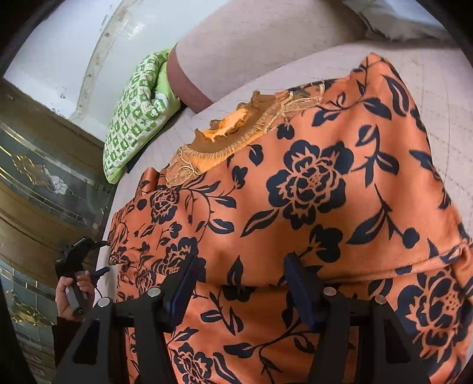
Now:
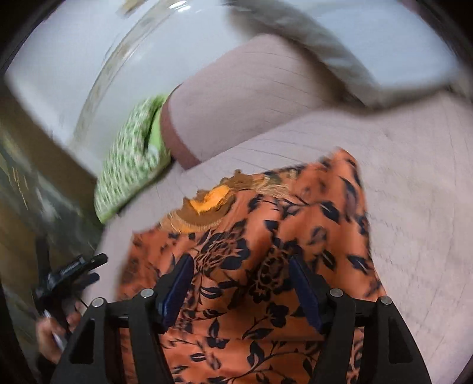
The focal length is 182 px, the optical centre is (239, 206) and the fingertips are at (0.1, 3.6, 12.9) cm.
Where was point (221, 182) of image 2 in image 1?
[238, 108]
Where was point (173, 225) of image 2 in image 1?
[184, 159]
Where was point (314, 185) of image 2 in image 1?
[350, 88]
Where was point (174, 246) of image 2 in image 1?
[185, 180]
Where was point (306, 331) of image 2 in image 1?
[368, 266]
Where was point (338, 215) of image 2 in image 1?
[387, 110]
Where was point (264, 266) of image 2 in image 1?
[300, 180]
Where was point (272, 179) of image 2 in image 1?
[297, 94]
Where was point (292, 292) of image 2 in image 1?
[345, 210]
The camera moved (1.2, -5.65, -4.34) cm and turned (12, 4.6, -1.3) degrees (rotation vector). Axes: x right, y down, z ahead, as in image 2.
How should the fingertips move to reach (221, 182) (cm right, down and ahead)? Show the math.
In image 1: (238, 108)
Lens distortion: too large to triangulate
Estimated depth ≈ 32.9 cm
Right of the camera = (x - centre x) × depth / focal length = (221 - 239) × 32.9 / 182 = -3.3 cm
Down from the camera = (y - centre y) × depth / focal length = (182 - 206) × 32.9 / 182 = -4.3 cm
Offset = (right, down, depth) - fingertips = (-3.3, -4.3, 32.9) - (0.1, 3.6, 12.9) = (-3.4, -7.9, 20.0) cm
Between the fingers? no
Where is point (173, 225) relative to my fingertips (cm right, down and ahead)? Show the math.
In image 1: (184, 159)
Lens distortion: too large to triangulate
Estimated depth ≈ 32.8 cm
Right of the camera ≈ -12.5 cm
Down from the camera ≈ 3.7 cm
Offset = (right, down, depth) - fingertips = (-12.5, 3.7, 32.8) - (0.1, 3.6, 12.9) = (-12.6, 0.1, 19.9) cm
Between the fingers? no
